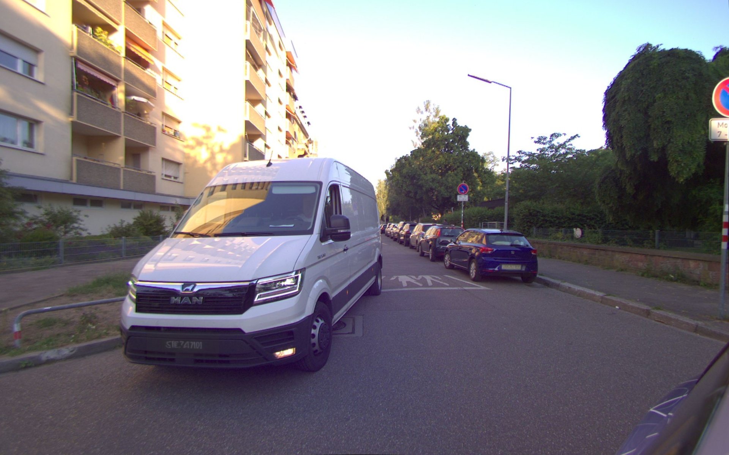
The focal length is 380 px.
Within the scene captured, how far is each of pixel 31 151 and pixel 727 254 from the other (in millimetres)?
22020

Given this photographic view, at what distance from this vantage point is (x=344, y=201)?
564 cm

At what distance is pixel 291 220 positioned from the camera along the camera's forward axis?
14.4ft

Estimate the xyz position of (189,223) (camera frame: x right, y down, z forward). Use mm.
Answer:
(-2129, 9, 4714)

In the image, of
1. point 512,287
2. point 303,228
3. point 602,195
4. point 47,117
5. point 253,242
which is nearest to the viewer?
point 253,242

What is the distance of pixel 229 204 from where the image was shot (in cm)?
576

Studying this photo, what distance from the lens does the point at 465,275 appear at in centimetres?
1097

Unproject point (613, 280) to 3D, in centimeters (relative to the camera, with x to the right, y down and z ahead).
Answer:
(633, 137, 941)

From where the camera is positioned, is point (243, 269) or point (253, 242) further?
point (253, 242)

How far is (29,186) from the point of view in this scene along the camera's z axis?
13.9 meters

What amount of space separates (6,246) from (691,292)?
56.4ft

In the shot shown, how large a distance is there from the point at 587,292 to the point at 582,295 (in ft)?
0.91

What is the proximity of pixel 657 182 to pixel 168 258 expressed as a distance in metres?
13.5

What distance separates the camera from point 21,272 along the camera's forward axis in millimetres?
9545

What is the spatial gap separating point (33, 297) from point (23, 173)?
34.3 ft

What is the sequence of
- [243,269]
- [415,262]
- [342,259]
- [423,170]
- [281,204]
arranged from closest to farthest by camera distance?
[243,269] < [342,259] < [281,204] < [415,262] < [423,170]

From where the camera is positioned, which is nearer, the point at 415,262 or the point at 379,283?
the point at 379,283

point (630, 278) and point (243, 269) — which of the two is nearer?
point (243, 269)

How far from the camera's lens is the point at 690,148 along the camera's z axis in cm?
816

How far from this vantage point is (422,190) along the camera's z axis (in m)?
41.0

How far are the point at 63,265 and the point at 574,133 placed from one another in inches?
803

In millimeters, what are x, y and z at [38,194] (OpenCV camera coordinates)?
(-12964, -1127, 15236)

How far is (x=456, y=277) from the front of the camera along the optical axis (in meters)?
10.7
